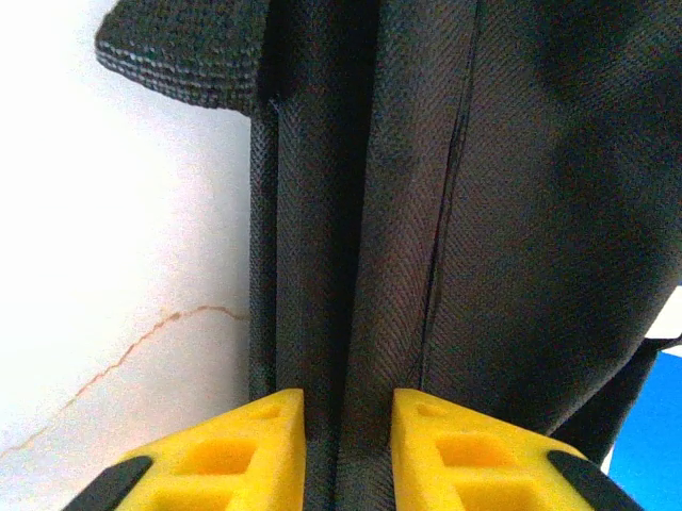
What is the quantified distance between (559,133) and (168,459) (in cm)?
13.8

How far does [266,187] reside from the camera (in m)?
0.092

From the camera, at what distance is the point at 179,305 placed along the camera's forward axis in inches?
3.87

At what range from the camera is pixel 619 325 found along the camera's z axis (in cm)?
15.3

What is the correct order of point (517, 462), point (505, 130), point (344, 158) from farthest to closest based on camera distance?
point (505, 130) > point (344, 158) > point (517, 462)

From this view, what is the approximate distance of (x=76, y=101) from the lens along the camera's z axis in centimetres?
7.3

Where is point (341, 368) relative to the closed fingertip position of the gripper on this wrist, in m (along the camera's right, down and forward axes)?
(-0.002, -0.009, 0.000)

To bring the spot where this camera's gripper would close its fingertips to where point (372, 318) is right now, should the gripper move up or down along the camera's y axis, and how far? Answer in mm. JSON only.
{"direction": "up", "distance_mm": 22}

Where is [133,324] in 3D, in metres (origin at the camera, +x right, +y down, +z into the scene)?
(-0.045, 0.015, 0.090)

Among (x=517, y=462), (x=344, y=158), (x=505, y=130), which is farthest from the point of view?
(x=505, y=130)

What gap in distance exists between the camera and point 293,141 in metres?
0.081

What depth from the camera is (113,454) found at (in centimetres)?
9.1

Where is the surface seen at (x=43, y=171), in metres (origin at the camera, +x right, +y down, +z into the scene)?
(-0.051, -0.014, 0.071)

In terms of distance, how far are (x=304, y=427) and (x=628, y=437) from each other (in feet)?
2.556

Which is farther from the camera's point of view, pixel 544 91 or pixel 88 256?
pixel 544 91

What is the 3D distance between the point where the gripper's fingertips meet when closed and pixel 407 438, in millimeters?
25

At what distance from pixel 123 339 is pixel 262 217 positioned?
39mm

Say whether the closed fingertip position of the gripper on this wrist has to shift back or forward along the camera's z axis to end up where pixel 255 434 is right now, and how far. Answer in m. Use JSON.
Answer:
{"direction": "back", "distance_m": 0.023}

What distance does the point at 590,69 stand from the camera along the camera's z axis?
128mm

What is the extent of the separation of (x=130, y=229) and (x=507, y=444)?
0.080 metres

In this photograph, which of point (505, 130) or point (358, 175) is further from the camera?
point (505, 130)

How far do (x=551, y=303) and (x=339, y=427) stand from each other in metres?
0.098

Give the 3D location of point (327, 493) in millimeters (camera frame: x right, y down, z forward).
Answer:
(-3, 58, 101)

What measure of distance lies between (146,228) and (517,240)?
111 mm

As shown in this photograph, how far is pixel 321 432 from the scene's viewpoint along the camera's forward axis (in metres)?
0.094

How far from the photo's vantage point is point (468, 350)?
0.460 feet

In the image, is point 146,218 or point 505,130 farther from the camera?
point 505,130
